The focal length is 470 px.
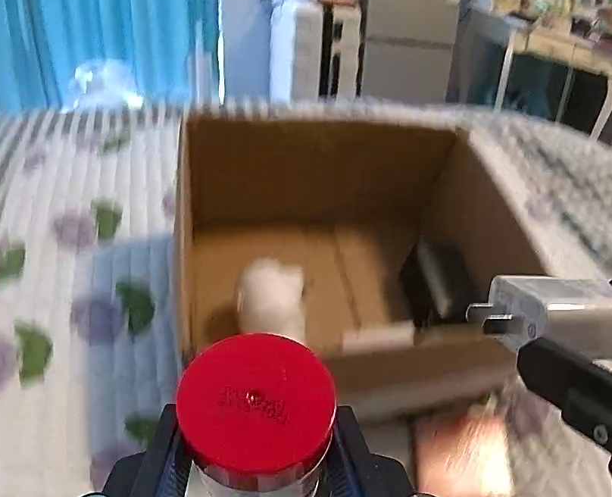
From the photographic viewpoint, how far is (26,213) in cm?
35.0

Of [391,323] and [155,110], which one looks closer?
[391,323]

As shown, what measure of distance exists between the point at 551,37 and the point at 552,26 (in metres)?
0.16

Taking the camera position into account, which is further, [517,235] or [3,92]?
[3,92]

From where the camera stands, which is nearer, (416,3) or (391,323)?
(391,323)

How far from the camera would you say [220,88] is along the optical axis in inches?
83.38

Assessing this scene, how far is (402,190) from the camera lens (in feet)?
1.30

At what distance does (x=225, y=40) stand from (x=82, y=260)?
1896 millimetres

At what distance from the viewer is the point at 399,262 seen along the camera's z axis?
0.39 meters

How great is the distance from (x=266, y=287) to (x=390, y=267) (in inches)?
4.98

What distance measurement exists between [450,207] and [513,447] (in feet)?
0.64

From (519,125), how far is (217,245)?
467mm

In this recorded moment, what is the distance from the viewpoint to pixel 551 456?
0.27 meters

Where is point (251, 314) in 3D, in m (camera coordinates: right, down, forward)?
(-0.034, 0.041, 0.289)

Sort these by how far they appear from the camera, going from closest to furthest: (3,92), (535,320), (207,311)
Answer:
1. (535,320)
2. (207,311)
3. (3,92)

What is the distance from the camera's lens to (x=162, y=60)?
2.01 m

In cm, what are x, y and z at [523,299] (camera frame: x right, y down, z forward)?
(7.1, 1.5, 13.9)

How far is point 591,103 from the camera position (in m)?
2.04

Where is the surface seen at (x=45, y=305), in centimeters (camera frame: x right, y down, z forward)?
(-18.1, 3.7, 28.8)

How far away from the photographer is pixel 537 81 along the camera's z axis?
2.16 metres

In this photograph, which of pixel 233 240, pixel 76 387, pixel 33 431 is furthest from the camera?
pixel 233 240

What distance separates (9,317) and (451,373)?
0.28 m

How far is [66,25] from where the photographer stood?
1.75 m
